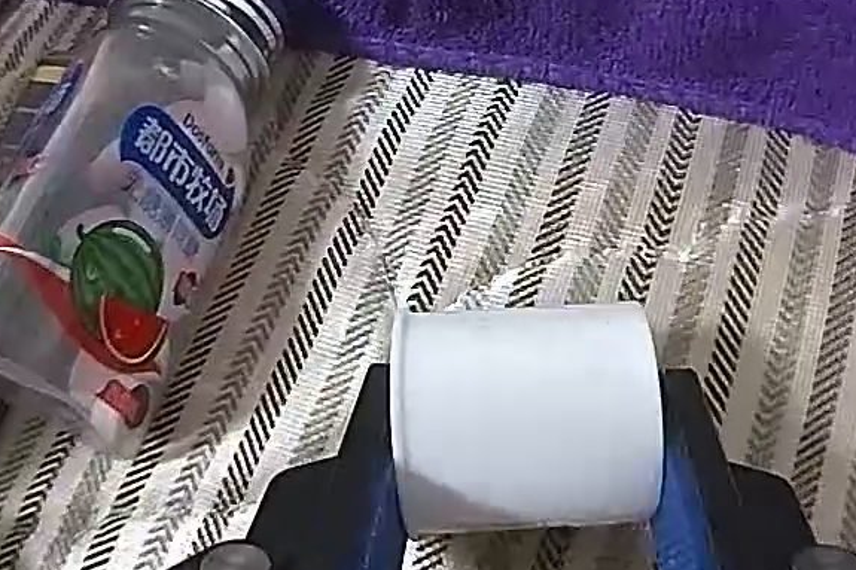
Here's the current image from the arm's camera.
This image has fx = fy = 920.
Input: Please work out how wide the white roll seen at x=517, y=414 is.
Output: 0.030m.
